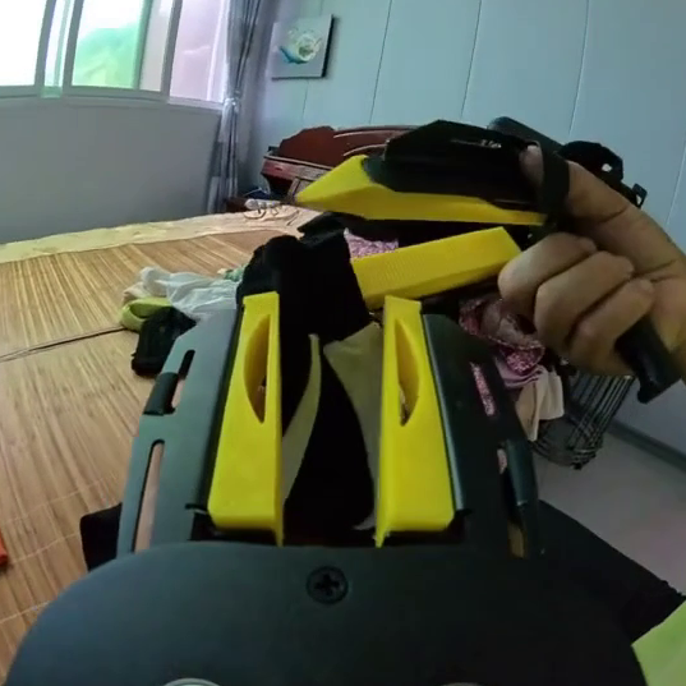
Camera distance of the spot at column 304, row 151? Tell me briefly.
Maybe 2.15 metres.
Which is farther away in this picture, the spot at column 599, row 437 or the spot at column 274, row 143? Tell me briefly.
the spot at column 274, row 143
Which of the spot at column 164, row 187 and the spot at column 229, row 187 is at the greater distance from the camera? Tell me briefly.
The spot at column 229, row 187, by depth.
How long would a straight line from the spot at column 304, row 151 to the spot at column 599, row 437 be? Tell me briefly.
Around 2.35 metres, point to point.
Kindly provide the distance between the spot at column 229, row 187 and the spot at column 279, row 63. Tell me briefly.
approx 1.03 metres
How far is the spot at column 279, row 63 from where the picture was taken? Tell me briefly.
Roughly 2.13 metres from the viewpoint.
